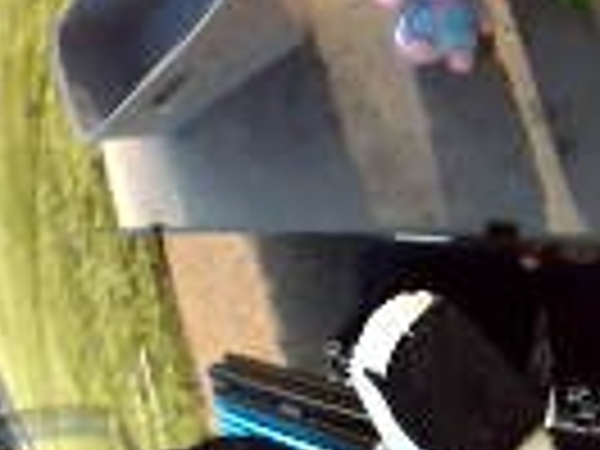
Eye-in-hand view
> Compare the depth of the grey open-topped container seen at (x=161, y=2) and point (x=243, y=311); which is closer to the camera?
The grey open-topped container seen at (x=161, y=2).
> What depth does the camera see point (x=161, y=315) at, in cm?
167.0 cm.
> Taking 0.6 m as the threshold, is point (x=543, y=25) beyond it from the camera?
No.
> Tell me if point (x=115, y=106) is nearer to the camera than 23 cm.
No.
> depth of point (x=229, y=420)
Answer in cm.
40.7 cm.
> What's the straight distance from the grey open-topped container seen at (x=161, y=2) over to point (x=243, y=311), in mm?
1138 mm.
